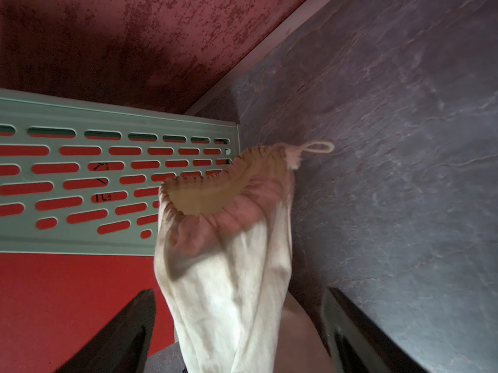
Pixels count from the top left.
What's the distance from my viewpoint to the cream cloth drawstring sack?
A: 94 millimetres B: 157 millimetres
A: 94 millimetres
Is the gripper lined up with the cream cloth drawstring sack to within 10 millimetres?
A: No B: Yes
A: No
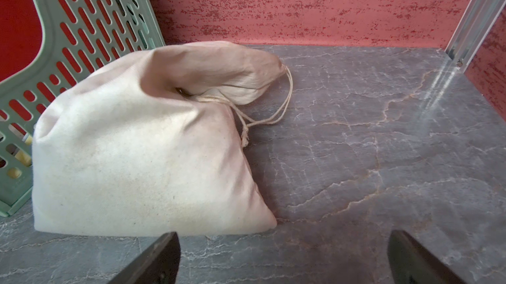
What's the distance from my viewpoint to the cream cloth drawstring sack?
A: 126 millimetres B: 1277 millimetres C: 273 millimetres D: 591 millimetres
A: 126 millimetres
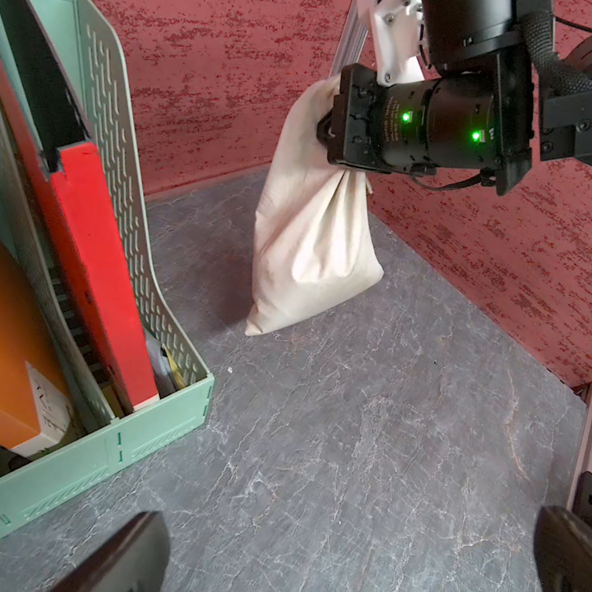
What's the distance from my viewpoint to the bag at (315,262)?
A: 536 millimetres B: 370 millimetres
B: 370 millimetres
